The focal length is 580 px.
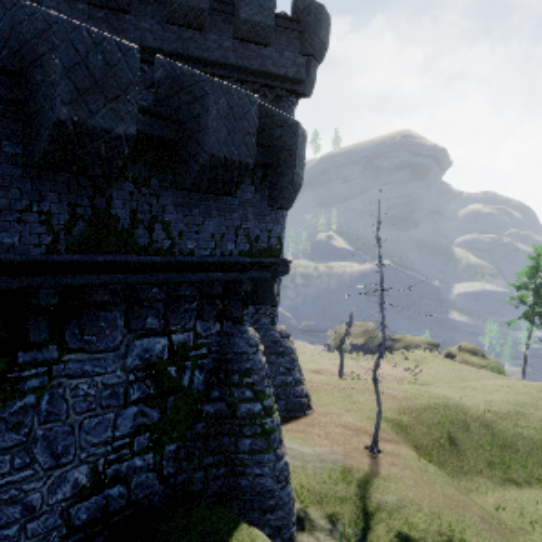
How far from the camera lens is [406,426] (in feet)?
77.3

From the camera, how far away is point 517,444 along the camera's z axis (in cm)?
2454

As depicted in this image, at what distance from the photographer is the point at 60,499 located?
31.5 feet

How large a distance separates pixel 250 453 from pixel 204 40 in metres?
14.6

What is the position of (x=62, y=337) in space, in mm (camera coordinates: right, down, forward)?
(-3385, 1095, 9355)

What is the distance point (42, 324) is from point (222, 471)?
5.71 m

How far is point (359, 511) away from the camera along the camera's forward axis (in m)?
15.0

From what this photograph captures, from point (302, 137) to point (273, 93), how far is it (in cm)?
997

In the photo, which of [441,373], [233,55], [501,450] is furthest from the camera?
[441,373]

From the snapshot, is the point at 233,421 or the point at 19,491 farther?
the point at 233,421

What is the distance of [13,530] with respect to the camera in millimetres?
8899

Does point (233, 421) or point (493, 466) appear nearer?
point (233, 421)

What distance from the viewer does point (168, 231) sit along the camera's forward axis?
10.4 meters

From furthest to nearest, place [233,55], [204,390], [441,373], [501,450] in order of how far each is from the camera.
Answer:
[441,373]
[501,450]
[233,55]
[204,390]

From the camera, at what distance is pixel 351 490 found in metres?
16.1

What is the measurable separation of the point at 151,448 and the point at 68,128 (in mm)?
6498

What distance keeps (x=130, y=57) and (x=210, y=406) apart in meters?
7.30

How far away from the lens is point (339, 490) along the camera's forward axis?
16.0m

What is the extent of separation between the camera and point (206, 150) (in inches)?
395

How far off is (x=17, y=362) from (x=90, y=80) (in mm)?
4250

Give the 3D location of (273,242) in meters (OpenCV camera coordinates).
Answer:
(0.05, -0.61, 13.29)

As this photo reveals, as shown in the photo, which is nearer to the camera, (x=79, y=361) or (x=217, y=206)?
(x=79, y=361)

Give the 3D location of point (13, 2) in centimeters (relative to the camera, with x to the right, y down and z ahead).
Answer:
(-345, -357, 798)
